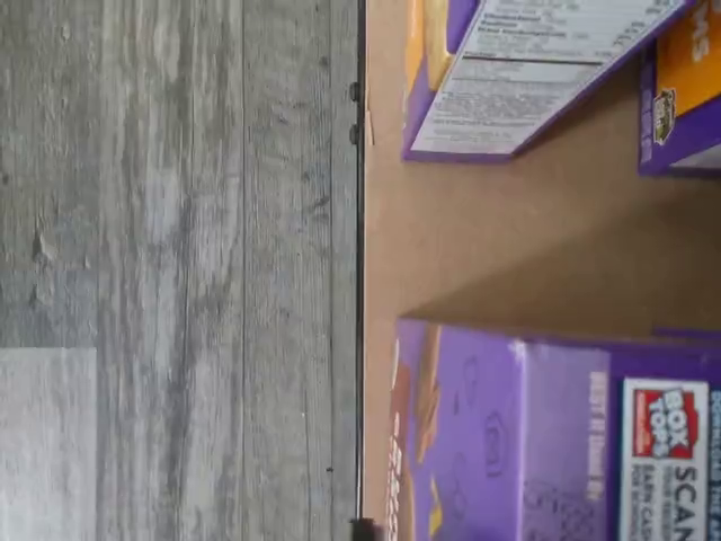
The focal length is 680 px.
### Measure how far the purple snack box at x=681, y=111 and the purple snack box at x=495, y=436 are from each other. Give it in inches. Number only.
8.1

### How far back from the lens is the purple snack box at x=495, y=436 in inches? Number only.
4.4

